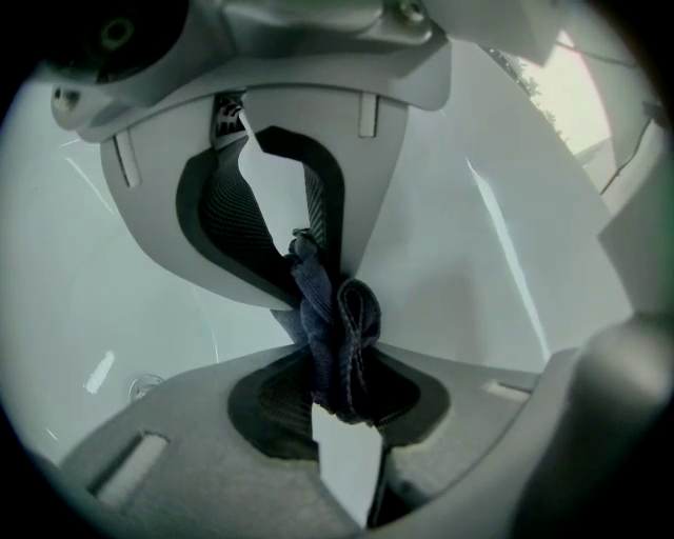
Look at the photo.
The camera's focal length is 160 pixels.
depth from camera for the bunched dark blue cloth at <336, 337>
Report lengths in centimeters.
Roughly 7.8 cm.
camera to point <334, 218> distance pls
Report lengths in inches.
Roughly 3.4 in.
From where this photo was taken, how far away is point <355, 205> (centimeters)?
Roughly 8.2 cm.
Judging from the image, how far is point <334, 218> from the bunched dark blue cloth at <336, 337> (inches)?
Roughly 2.5 in.
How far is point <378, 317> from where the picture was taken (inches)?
Roughly 3.6 in.
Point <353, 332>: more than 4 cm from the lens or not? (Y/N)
Y.
